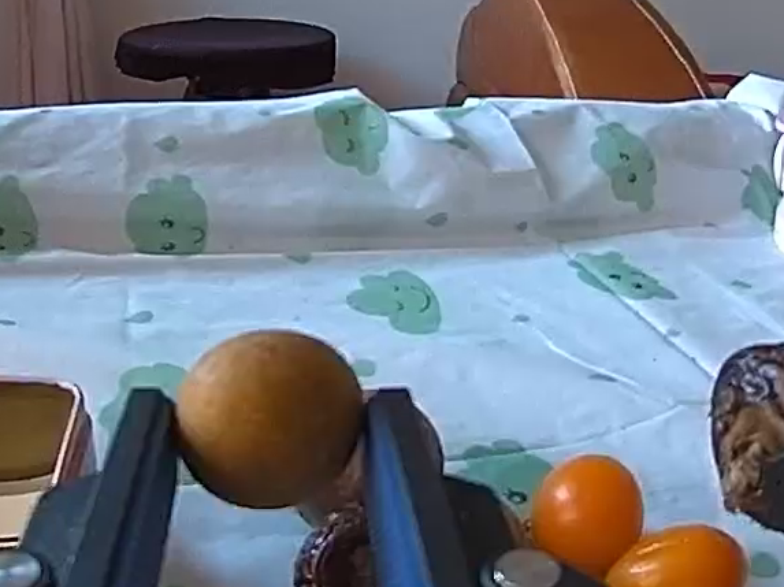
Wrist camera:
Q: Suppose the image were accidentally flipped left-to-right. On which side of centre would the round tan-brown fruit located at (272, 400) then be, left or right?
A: right
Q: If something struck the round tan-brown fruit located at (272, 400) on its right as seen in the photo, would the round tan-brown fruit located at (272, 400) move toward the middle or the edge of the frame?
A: the edge
